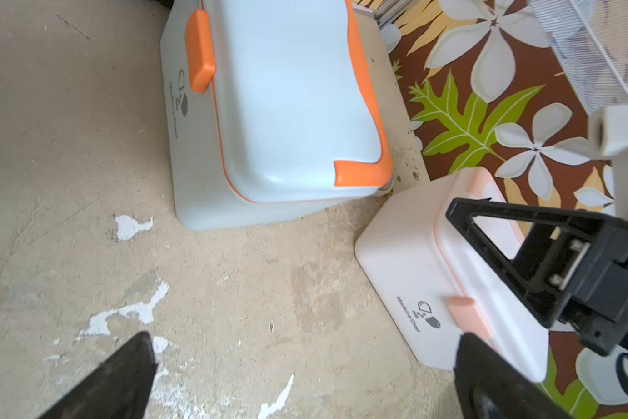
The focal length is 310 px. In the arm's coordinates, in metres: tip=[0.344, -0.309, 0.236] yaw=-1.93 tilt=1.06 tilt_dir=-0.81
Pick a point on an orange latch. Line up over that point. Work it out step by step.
Orange latch: pixel (200, 46)
Where the gripper would land: (141, 339)
Offset right in the image ~ -0.028 m (measured in the arm's xy plane; from this camera angle, the point appears right of the landing spot)
Offset up in the image ~ 0.170 m
Image right, in the arm's axes = (cos(yaw), sin(yaw)) = (cos(-1.93), sin(-1.93)) = (-0.352, -0.936)
Image up, in the arm's axes = (-sin(yaw), cos(yaw)) = (0.936, -0.352)
Move = offset right * image right + offset up * image up = -0.028 * (-0.352, -0.936) + 0.170 * (0.936, -0.352) = (0.169, -0.034) m
Target = tip + move = (0.344, -0.309) + (0.169, -0.034) = (0.513, -0.343) m
Length of the move = sqrt(0.169**2 + (-0.034)**2) = 0.172 m
Already lined up (within 0.02 m)? 0.172 >= 0.02, so no
